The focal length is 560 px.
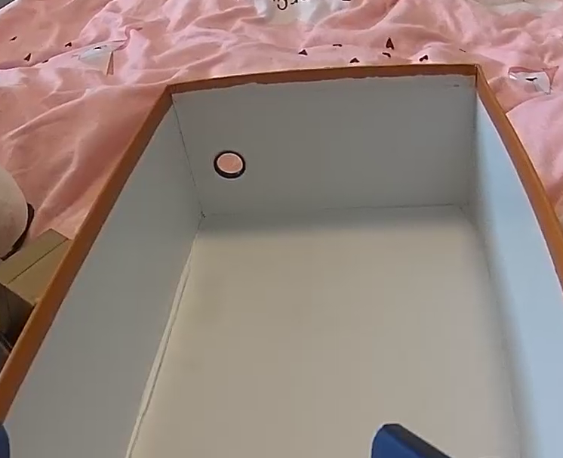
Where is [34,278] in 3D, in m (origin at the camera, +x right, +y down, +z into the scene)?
(-0.151, 0.029, 0.325)

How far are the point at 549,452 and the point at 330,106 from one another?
0.266 meters

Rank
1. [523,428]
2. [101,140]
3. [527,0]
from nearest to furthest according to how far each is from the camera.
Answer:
[523,428], [101,140], [527,0]

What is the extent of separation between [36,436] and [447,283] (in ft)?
0.898

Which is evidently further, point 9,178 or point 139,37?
point 139,37

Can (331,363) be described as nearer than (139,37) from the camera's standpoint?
Yes

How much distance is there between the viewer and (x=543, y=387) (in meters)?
0.235

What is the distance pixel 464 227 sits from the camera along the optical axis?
0.411 meters

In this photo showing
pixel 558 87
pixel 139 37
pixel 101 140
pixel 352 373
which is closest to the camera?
pixel 352 373

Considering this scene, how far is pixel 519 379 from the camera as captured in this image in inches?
11.10

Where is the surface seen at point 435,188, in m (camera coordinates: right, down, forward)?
(0.119, -0.032, 0.426)

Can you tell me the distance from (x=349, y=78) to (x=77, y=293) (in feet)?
0.761

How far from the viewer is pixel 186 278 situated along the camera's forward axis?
38.9 centimetres

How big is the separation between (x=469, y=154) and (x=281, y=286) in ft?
0.568

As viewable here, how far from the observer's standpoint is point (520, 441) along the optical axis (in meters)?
0.266

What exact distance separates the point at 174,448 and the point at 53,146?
11.38 inches

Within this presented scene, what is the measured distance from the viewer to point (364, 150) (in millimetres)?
411

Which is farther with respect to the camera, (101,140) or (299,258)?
(101,140)

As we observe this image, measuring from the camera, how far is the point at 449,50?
2.042 ft

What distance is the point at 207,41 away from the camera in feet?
2.173

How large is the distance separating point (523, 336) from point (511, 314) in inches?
1.14

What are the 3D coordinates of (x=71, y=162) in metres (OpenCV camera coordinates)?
(-0.174, -0.058, 0.451)

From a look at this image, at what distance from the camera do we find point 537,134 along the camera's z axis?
0.431 meters
